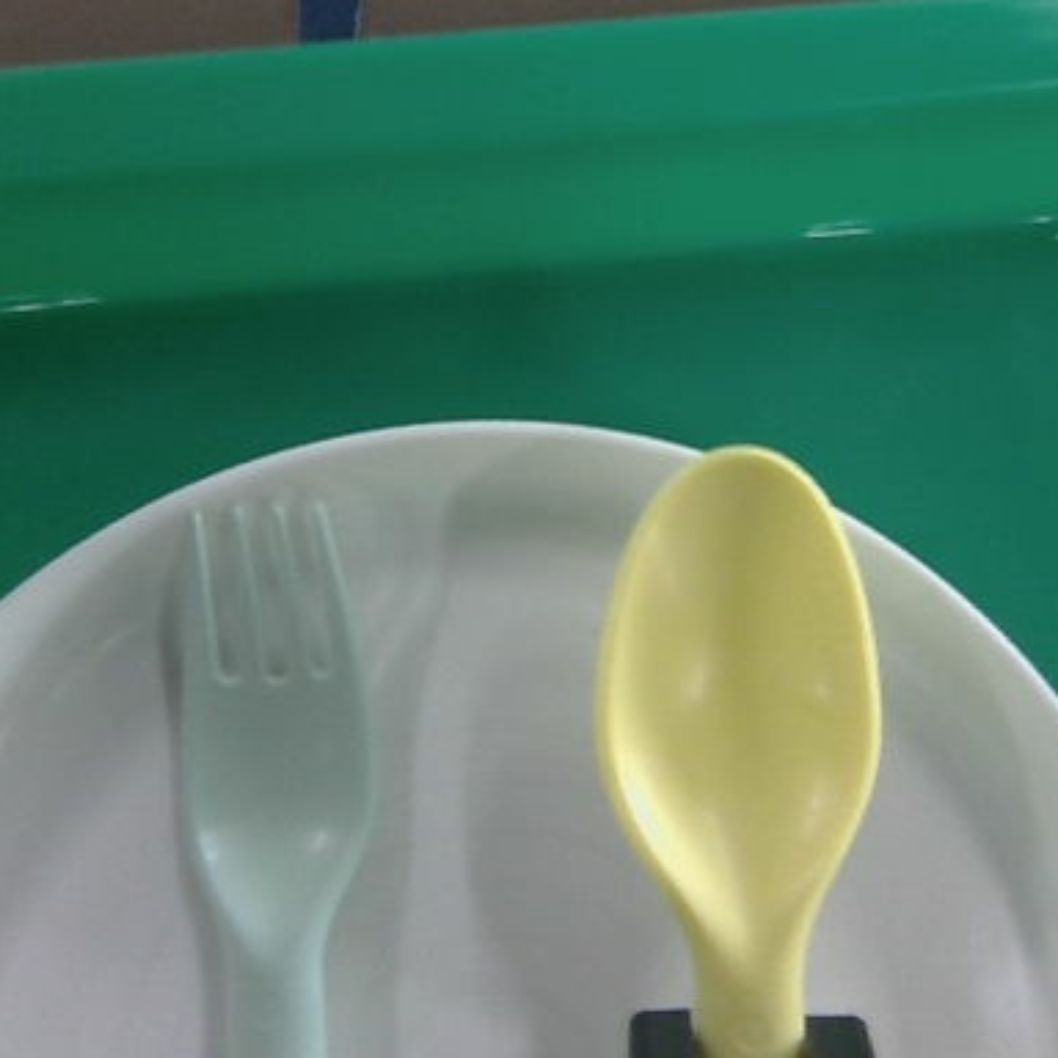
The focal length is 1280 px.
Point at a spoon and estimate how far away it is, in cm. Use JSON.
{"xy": [734, 670], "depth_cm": 15.2}
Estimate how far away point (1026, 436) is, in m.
0.196
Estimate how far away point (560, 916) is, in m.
0.178
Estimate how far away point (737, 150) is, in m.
0.172
